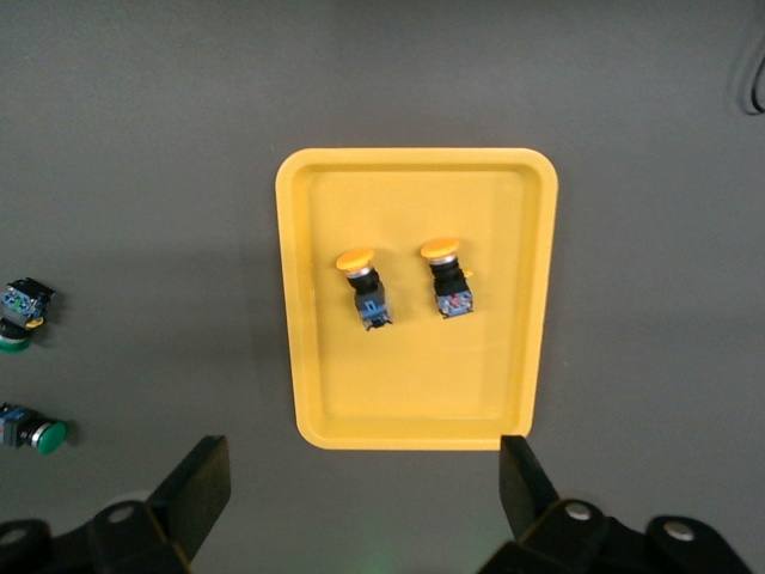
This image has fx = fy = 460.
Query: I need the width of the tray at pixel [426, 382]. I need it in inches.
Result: 10 inches
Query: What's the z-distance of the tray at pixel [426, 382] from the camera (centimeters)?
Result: 54 centimeters
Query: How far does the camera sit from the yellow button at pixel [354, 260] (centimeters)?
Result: 45 centimeters
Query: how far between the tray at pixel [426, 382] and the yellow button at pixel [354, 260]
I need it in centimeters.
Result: 18 centimeters
